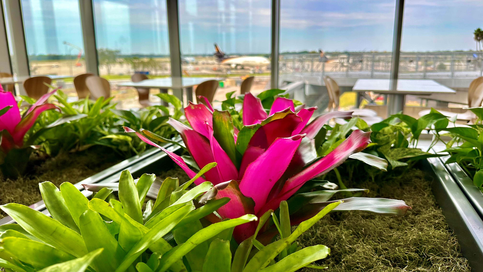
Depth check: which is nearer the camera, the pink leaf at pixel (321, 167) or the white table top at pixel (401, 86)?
The pink leaf is in front.

